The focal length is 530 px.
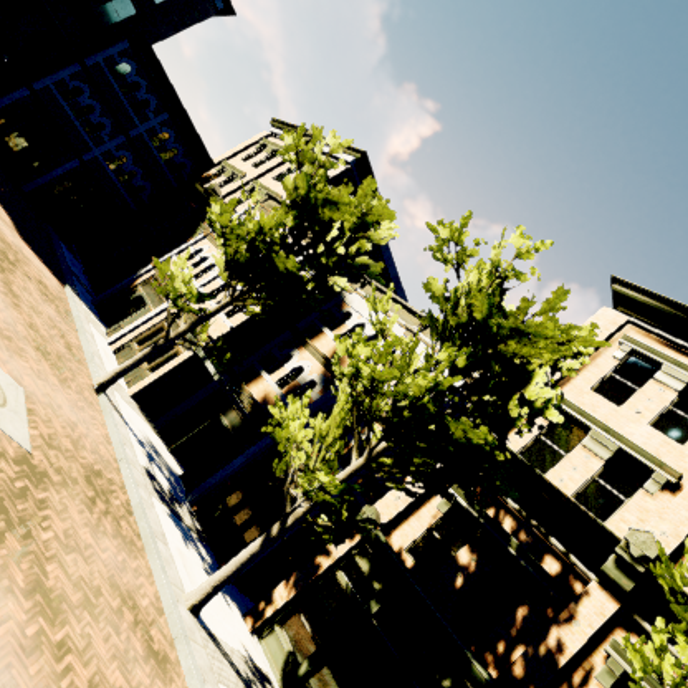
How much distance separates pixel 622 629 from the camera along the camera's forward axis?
1124 cm

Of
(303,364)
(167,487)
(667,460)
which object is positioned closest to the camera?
(667,460)

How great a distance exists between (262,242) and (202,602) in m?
9.02

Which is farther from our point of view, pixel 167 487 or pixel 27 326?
pixel 167 487

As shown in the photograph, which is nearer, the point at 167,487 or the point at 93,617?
the point at 93,617

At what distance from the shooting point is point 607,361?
51.6 feet

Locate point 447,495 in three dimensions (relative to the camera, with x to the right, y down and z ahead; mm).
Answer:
(2243, 3217, 11494)

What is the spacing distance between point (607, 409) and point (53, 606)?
13.5 m

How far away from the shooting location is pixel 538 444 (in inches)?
582

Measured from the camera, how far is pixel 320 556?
14366 mm

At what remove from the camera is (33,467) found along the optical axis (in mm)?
8872

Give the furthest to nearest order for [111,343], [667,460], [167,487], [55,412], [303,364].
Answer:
[111,343]
[303,364]
[167,487]
[667,460]
[55,412]

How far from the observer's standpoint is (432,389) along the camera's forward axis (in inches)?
393

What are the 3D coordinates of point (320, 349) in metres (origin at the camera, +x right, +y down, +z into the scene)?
(-0.84, 0.16, 19.57)

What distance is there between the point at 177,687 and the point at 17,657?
3625mm

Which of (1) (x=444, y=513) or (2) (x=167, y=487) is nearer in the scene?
(1) (x=444, y=513)

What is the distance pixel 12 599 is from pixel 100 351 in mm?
13876

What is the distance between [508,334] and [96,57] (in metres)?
27.6

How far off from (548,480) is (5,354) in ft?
41.0

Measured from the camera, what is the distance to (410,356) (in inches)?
509

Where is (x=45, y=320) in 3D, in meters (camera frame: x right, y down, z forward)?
(-8.55, -0.73, 15.52)

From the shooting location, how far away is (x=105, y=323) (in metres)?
23.9

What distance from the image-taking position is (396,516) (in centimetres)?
1457
